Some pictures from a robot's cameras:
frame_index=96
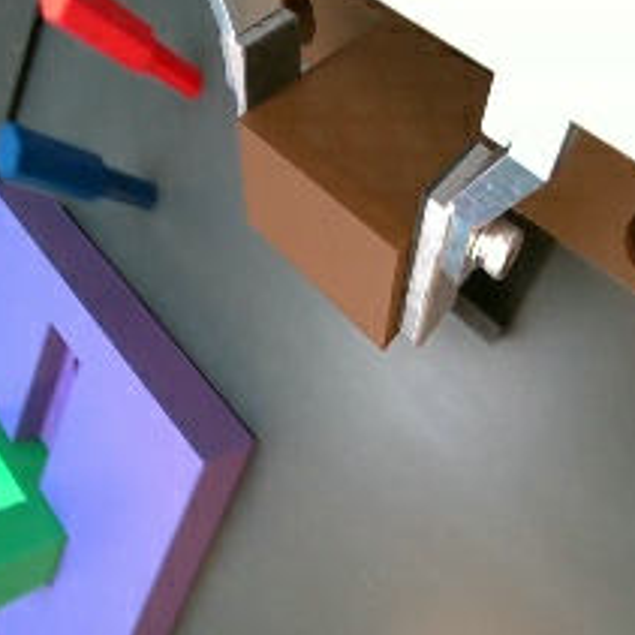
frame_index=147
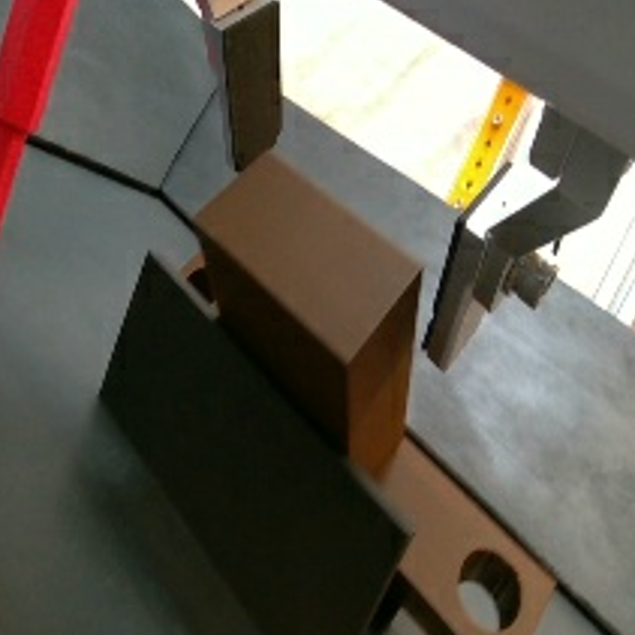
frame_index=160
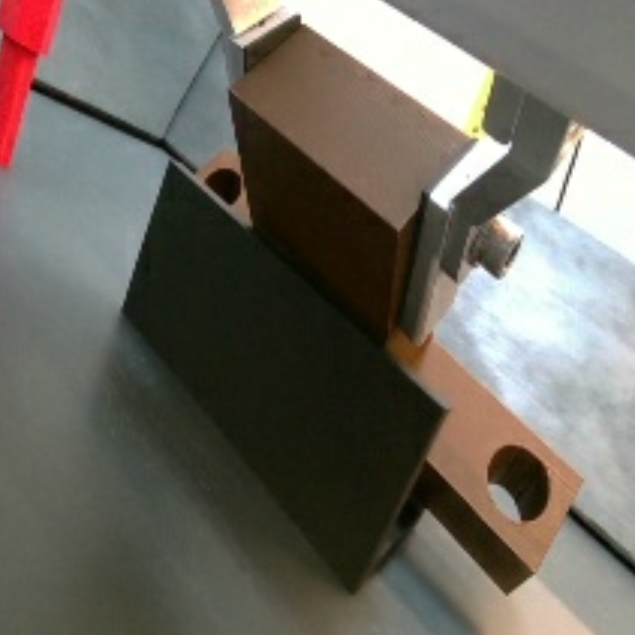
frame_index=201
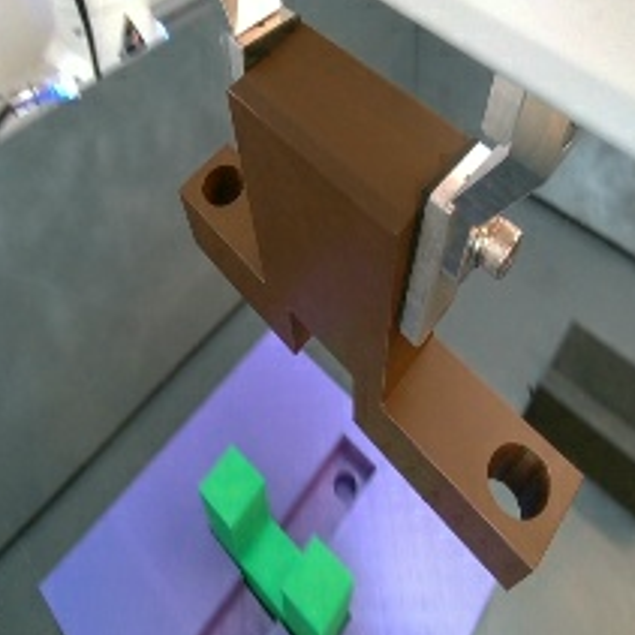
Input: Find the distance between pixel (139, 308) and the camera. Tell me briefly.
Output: Looks like 43.7 centimeters.
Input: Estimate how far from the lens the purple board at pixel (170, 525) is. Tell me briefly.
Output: The depth is 33.4 centimeters.
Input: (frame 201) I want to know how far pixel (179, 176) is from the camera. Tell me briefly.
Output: It's roughly 45.9 centimeters from the lens.
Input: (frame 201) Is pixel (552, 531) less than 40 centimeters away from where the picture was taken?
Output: yes
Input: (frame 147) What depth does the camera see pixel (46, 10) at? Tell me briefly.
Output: Around 20.6 centimeters.
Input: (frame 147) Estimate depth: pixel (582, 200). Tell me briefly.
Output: The camera is 8.8 centimeters from pixel (582, 200).
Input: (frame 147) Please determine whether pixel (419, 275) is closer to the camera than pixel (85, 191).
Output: yes
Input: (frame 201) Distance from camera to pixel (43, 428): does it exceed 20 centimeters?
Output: yes
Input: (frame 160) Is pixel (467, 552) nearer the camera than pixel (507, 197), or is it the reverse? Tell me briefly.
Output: Pixel (507, 197) is in front.
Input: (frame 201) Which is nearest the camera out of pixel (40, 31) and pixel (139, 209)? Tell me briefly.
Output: Pixel (139, 209) is closer to the camera.
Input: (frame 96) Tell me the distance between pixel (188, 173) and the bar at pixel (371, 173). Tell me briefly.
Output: ~21.0 centimeters
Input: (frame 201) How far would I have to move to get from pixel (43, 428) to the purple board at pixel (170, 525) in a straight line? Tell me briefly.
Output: approx 14.2 centimeters
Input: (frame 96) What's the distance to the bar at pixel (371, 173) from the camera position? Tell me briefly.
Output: The depth is 13.7 centimeters.
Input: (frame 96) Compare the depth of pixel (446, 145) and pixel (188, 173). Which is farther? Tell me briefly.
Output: That's pixel (188, 173).
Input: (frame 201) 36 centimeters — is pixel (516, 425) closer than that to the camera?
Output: yes
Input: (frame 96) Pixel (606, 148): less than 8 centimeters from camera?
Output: no
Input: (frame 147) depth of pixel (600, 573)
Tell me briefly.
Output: That's 30.7 centimeters.
